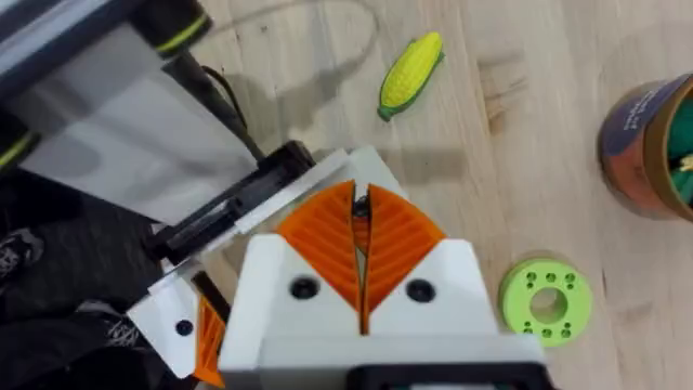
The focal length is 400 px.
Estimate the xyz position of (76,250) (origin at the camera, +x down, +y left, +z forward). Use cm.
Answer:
(20.0, 89.3, 128.4)

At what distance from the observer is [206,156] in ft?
0.600

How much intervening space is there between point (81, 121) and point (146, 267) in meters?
1.308

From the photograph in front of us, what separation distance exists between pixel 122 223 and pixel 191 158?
1287mm

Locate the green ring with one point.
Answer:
(544, 298)

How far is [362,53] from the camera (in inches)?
15.40

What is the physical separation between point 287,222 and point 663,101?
1.067 ft

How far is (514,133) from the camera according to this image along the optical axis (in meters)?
0.400

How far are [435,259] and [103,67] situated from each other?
13.1 centimetres

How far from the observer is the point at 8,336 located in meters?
0.971

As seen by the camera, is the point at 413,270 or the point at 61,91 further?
the point at 413,270

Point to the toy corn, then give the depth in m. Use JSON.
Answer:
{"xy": [412, 69], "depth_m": 0.362}

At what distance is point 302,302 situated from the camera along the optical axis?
0.439ft

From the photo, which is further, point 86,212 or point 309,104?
point 86,212

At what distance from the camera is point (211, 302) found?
0.239 meters

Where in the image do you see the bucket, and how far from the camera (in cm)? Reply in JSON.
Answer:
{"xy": [655, 130], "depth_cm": 31.4}

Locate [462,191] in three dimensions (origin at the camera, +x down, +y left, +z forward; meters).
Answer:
(0.002, -0.114, 0.406)

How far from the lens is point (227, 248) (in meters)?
0.411

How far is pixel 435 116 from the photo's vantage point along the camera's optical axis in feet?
1.306

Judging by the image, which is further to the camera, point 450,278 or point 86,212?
point 86,212
